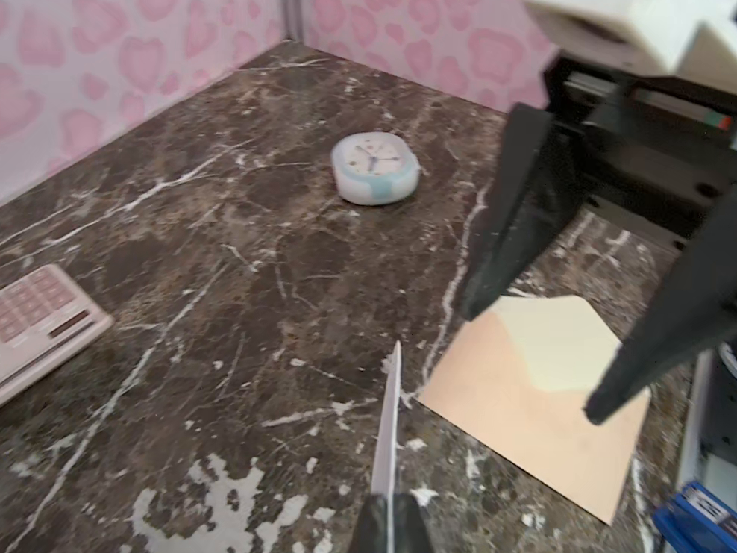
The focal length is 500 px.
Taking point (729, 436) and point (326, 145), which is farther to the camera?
point (326, 145)

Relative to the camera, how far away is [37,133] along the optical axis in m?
0.614

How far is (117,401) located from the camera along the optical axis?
0.425 m

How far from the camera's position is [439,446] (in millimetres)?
400

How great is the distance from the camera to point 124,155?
25.17 inches

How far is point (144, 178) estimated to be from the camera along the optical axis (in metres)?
0.610

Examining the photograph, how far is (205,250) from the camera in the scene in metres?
0.534

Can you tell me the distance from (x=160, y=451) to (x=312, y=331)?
0.148 metres

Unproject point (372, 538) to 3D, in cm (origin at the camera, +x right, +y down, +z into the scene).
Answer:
(0.1, 3.8, 8.3)

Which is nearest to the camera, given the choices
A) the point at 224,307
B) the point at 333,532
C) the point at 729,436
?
the point at 333,532

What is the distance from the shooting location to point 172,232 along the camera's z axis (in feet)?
1.811

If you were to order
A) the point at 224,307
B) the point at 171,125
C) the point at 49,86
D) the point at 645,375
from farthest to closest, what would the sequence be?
the point at 171,125 > the point at 49,86 > the point at 224,307 > the point at 645,375

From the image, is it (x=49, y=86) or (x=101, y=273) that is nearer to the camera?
(x=101, y=273)

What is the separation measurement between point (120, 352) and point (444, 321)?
0.290 meters

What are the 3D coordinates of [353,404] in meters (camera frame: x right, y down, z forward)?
(-0.012, 0.097, 0.421)

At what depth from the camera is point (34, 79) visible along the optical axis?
58.7 cm

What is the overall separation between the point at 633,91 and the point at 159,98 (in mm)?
712

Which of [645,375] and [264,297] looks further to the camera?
[264,297]

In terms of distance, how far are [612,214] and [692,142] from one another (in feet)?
0.210

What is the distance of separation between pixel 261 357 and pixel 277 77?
47.8 centimetres

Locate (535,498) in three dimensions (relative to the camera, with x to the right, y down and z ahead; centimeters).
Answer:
(12.2, 15.0, 37.5)

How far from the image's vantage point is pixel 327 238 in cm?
54.4

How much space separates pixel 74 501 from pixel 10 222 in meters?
0.332
